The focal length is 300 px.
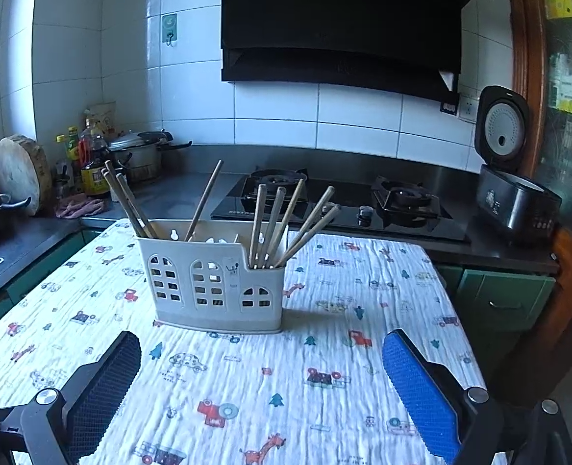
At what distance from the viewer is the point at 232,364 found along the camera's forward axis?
0.356 meters

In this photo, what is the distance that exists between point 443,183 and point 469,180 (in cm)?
13.4

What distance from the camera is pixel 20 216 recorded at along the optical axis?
783 millimetres

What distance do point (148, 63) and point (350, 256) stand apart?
1158mm

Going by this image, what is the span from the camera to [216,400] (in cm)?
30.3

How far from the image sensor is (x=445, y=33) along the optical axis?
82.1 cm

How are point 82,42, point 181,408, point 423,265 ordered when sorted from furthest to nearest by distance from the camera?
point 82,42 → point 423,265 → point 181,408

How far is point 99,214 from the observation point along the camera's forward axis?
2.680 feet

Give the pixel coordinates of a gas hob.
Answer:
(334, 205)

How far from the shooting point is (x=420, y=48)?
34.30 inches

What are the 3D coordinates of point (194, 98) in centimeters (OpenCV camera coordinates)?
(-36.6, -56.4, 112.8)

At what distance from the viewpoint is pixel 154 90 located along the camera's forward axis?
1.121 meters

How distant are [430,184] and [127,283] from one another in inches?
45.02

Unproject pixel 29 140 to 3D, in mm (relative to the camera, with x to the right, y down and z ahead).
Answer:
(-817, -317, 680)

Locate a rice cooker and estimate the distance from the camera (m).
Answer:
(510, 195), 0.754 m

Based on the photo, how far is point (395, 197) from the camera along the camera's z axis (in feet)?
2.995

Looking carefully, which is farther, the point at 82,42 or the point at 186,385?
the point at 82,42

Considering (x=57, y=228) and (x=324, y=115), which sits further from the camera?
(x=324, y=115)

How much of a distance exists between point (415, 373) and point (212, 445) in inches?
10.51
